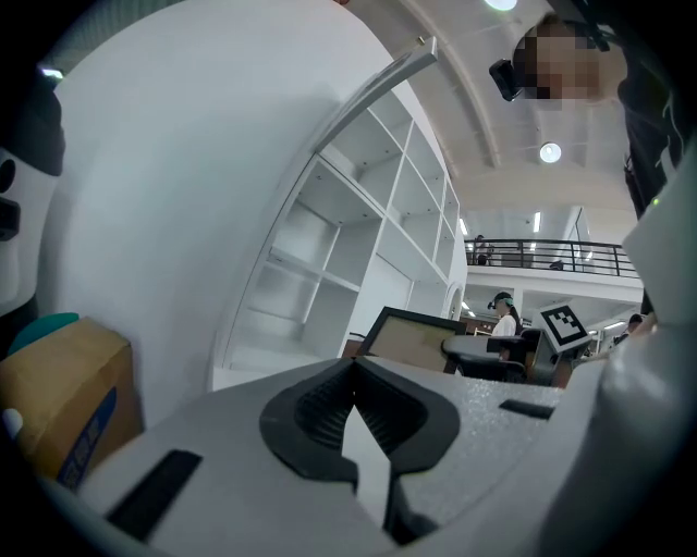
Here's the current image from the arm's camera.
Q: Work out how far point x=293, y=138 is from the camera's viewpoint.
A: 50.4 centimetres
Q: Which one's further back, point x=270, y=144 or point x=422, y=360?
A: point x=270, y=144
Q: distance camera point x=285, y=280
A: 55.9 centimetres
Q: What depth would a depth sensor at the camera report for point x=200, y=281?
A: 38.9 centimetres
Q: For this image, determine the depth of point x=395, y=175.
A: 53.0 centimetres
Q: distance from point x=293, y=138 to point x=285, y=280?
A: 54.9 centimetres
